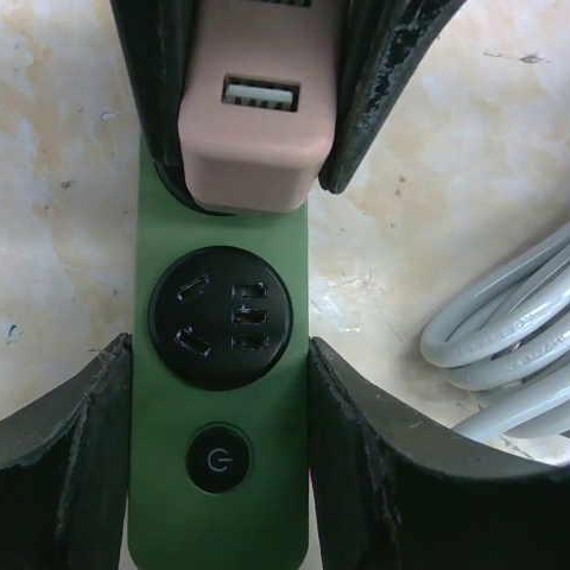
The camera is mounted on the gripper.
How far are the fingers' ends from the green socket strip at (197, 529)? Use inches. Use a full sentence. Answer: The straight-line distance between the gripper tips and the green socket strip at (197, 529) is 1.9 inches.
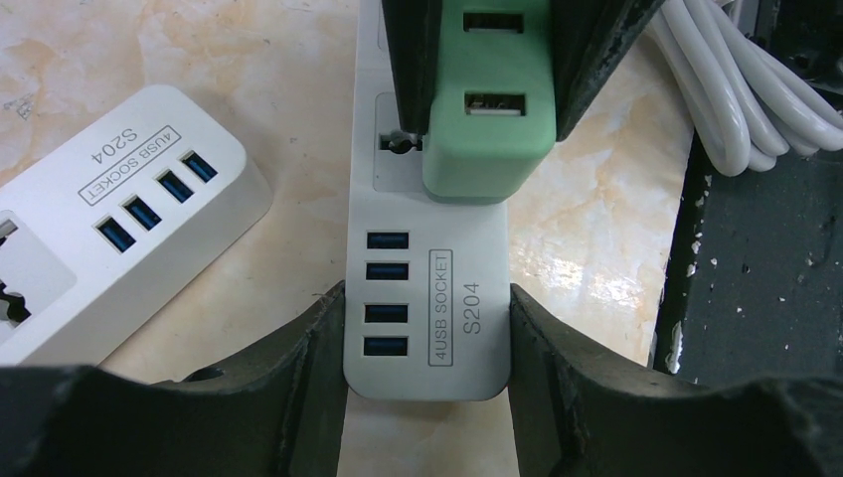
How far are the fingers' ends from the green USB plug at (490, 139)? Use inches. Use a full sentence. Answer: The straight-line distance between the gripper tips and the green USB plug at (490, 139) is 3.0 inches.
